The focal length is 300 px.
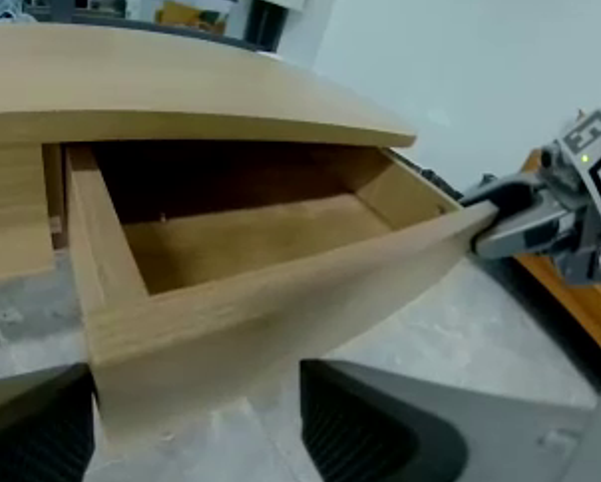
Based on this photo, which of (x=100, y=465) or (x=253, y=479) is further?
(x=253, y=479)

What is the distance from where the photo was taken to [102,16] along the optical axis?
0.73m

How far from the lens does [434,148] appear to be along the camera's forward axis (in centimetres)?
183.5

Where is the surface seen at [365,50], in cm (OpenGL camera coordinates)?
(33.9, 82.9, -125.5)

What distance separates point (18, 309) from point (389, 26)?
169.6 centimetres

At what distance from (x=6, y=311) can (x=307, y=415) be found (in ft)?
1.90

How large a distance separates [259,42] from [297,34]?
0.699ft

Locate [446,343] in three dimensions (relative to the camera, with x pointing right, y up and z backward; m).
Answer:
(0.391, -0.265, -0.803)

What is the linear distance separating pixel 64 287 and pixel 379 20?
5.038 ft

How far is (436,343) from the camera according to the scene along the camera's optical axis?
0.79m

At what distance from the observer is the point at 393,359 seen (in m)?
0.69

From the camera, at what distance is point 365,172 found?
0.40m

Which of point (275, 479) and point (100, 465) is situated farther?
point (275, 479)

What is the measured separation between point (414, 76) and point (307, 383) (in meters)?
1.88

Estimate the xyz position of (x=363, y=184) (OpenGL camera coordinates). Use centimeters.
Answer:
(8.3, 7.2, -40.3)

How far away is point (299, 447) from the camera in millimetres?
471

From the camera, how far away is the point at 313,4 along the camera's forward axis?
1.04m

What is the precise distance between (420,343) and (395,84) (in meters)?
1.32

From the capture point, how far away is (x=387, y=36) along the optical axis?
4.197 ft

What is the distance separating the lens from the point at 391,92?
5.111 feet
